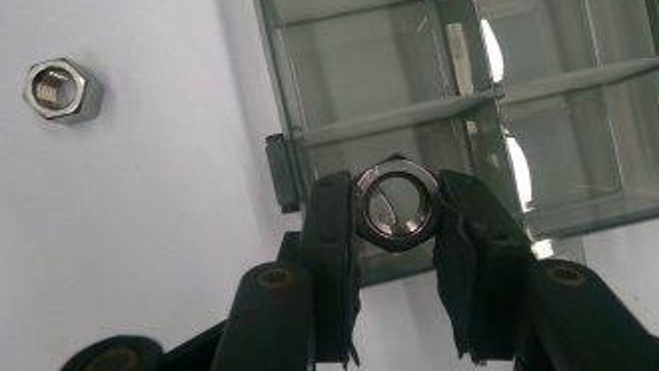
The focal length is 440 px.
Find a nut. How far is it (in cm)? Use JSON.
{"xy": [64, 92], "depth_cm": 16.4}
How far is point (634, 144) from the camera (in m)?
0.178
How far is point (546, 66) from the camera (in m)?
0.177
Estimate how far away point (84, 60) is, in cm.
16.5
